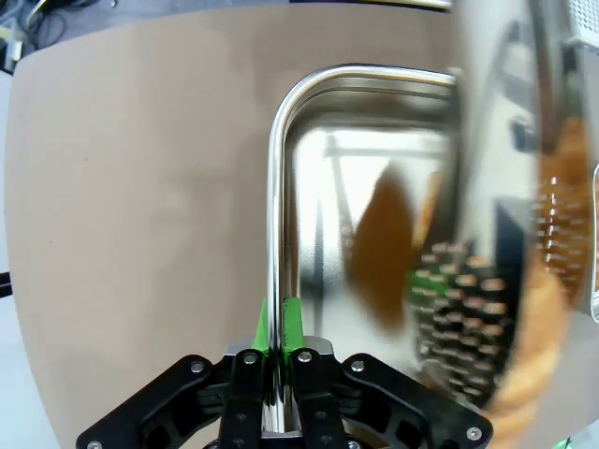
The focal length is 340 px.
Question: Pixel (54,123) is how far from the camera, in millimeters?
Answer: Close to 282 mm.

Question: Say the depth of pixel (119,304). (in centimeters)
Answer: Approximately 29.8 cm.

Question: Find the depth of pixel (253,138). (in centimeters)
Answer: Somewhere near 28.9 cm.

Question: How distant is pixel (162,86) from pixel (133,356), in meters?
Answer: Roughly 0.267 m.

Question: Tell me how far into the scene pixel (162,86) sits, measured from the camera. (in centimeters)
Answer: The camera is 28.3 cm from pixel (162,86).

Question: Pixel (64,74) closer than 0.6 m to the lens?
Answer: Yes.

